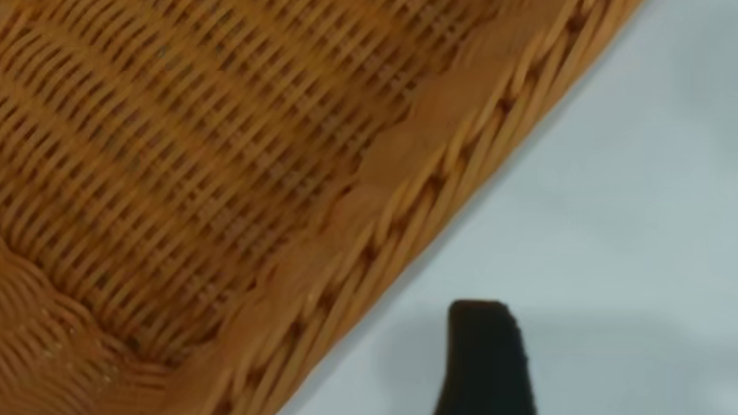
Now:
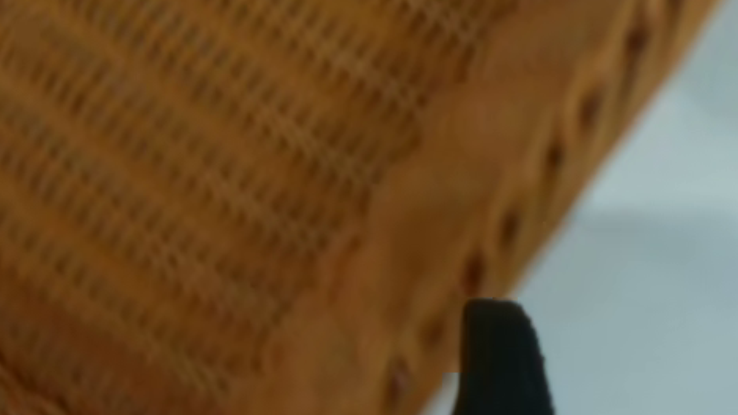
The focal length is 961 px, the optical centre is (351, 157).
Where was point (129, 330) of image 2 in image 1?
[150, 252]
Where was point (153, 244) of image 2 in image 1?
[177, 183]
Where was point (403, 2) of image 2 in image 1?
[403, 6]
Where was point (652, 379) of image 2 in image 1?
[579, 333]
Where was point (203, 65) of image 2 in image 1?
[234, 42]
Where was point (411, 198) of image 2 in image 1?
[394, 152]
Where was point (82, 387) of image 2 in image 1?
[105, 296]
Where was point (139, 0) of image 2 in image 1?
out of view
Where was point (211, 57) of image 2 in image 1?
[241, 36]
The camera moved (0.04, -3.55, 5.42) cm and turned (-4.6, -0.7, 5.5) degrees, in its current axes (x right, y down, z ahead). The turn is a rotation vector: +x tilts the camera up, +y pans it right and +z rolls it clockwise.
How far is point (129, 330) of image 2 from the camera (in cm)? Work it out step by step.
Match in image 1: (150, 252)
Lens distortion: small
Without the rotation = (150, 252) rotated by (4.6, 0.7, -5.5) degrees = (170, 193)
Parallax in y = 193 - 330 = -137 px
Pixels from centre = 193 - 157 = 36 px
Depth = (focal length * move down - pixels from centre * move ahead) / parallax = (961 * (-3.55) - 36 * 5.42) / (-137) = (-3411.55 - 195.12) / (-137) = -3606.67 / (-137) = 26.3 cm
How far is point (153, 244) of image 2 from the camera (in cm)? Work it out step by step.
Match in image 1: (177, 183)
Lens distortion: small
Without the rotation = (177, 183) rotated by (4.6, 0.7, -5.5) degrees = (189, 122)
Parallax in y = 122 - 244 = -122 px
Pixels from centre = 122 - 157 = -35 px
Depth = (focal length * move down - pixels from centre * move ahead) / parallax = (961 * (-3.55) - (-35) * 5.42) / (-122) = (-3411.55 - (-189.7)) / (-122) = -3221.85 / (-122) = 26.4 cm
